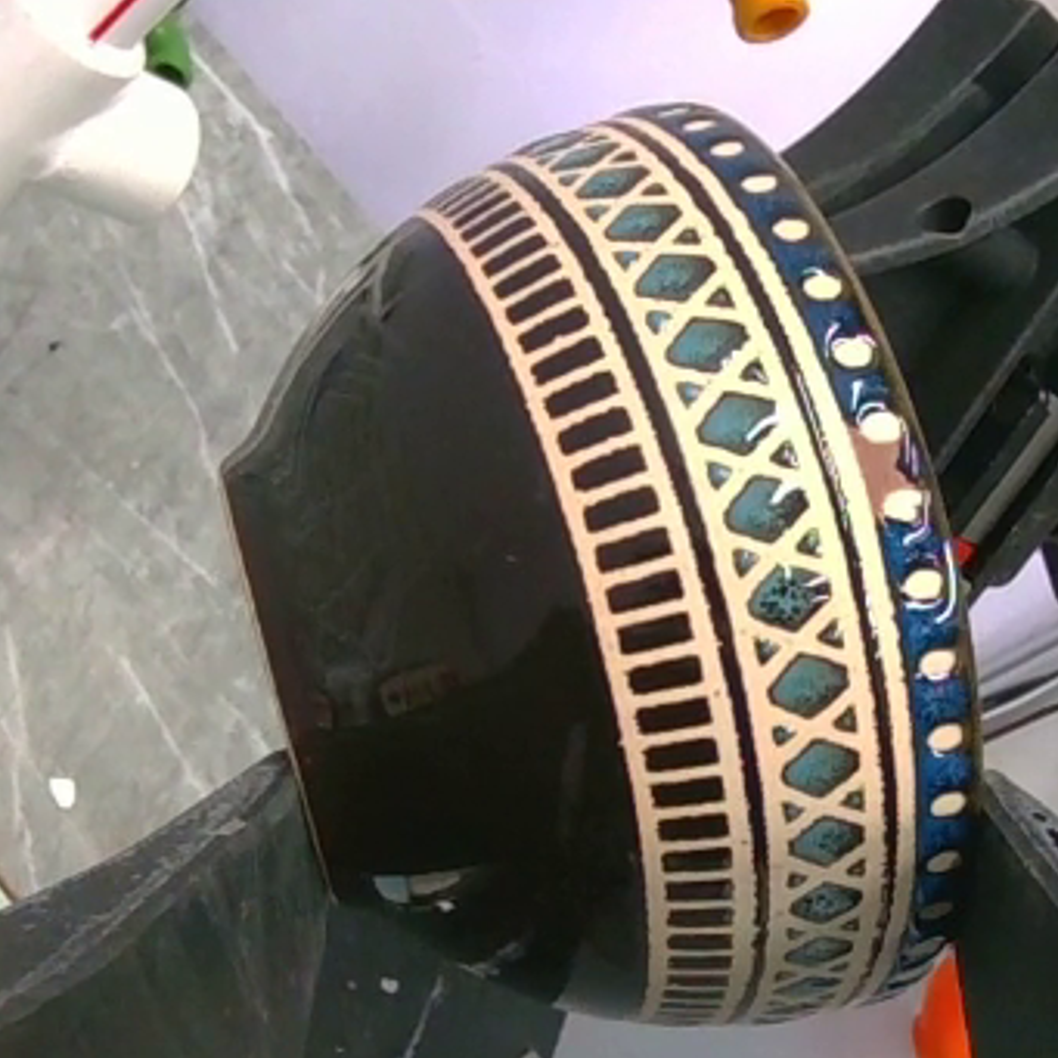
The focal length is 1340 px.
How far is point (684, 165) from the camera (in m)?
0.131
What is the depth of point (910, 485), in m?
0.118
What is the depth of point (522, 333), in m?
0.121
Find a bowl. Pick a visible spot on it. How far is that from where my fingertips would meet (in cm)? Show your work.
Where the fingertips would meet: at (652, 789), depth ≈ 14.9 cm
Bowl: at (587, 516), depth ≈ 11.6 cm
Forward = object depth − fingertip depth = 11.6 − 14.9 = -3.3 cm
Right of the fingertips ≈ -0.4 cm
Down from the fingertips ≈ -2.7 cm
Straight-line distance = √(forward² + right² + down²) = √((-3.3)² + (-0.4)² + (-2.7)²) = 4.3 cm
